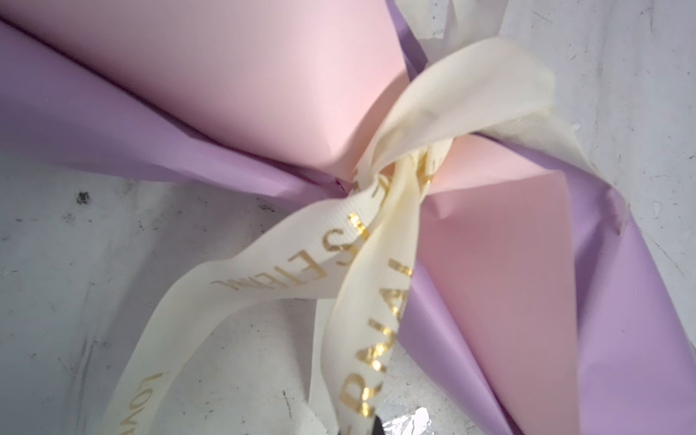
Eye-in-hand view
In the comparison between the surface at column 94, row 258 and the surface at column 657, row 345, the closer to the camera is the surface at column 657, row 345.
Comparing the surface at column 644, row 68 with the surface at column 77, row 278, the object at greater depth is the surface at column 644, row 68.
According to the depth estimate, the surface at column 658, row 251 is 20.3 cm from the camera.
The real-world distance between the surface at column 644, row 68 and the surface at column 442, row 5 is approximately 14.3 cm.
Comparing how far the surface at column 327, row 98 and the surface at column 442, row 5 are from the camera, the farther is the surface at column 442, row 5.
